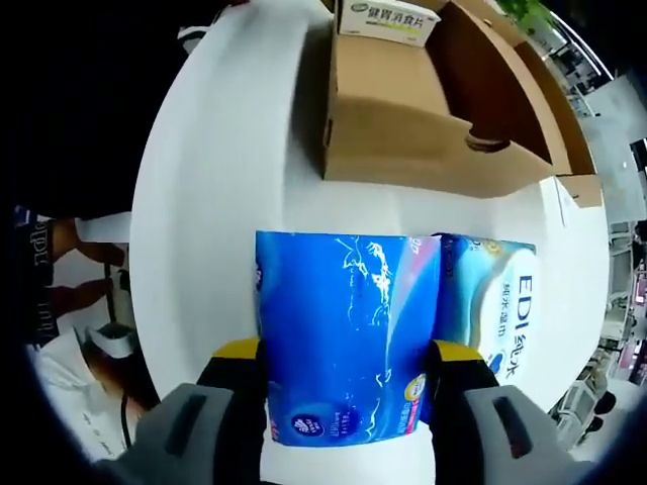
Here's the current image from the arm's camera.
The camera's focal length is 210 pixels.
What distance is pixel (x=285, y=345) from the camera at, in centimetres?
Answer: 8.7 cm
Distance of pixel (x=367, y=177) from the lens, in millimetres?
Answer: 150 mm
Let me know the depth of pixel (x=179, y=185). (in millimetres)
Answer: 145 mm
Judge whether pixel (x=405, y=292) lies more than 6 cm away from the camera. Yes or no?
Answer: Yes
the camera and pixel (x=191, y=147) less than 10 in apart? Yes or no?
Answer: Yes
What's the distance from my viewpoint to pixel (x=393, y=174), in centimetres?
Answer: 14.0 cm
